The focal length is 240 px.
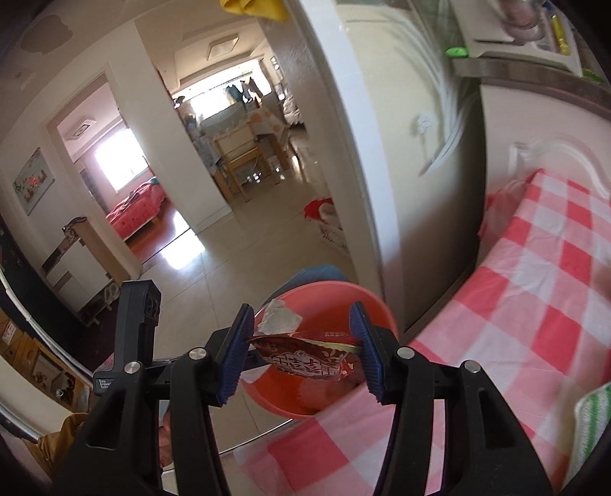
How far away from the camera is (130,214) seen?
9.548ft

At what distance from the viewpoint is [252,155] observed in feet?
6.893

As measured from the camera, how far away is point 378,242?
40.2 cm

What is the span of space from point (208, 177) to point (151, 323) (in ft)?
6.915

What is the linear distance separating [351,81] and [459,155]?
0.386 m

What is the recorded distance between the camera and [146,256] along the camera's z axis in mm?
2351

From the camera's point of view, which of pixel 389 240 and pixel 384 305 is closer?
pixel 384 305

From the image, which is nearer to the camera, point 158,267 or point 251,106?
point 158,267

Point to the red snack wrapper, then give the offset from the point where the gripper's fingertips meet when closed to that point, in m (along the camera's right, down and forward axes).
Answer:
[306, 357], offset (0.001, 0.015, -0.027)

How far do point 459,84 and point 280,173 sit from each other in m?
2.246

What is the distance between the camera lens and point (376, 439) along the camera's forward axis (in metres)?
0.132

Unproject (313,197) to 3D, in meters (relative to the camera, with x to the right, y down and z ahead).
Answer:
(0.085, -0.401, 1.773)

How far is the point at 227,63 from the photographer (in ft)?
12.368

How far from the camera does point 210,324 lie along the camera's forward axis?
45.52 inches

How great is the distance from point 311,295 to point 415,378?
320 millimetres

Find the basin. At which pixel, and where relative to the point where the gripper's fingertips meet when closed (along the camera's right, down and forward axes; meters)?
(332,298), offset (0.049, 0.044, 0.246)

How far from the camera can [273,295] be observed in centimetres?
42.5

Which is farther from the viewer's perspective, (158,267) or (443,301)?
(158,267)

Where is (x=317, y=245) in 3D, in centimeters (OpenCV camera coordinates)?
(8.6, -1.8, 132.0)
